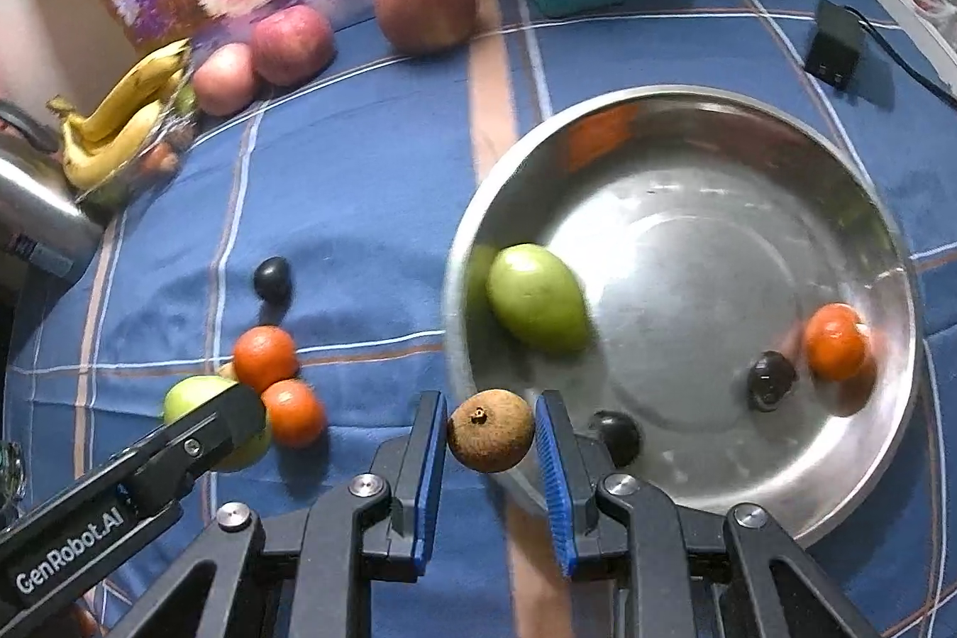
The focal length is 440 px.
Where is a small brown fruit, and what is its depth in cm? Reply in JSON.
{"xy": [494, 424], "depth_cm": 11.3}
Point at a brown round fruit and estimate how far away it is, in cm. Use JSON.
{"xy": [423, 1], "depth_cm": 24.3}
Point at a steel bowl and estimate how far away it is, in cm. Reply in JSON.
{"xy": [702, 218], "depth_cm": 20.1}
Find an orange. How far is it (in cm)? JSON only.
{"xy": [296, 417], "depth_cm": 18.9}
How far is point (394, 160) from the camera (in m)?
0.26
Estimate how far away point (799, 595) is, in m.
0.04
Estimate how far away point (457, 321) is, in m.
0.18
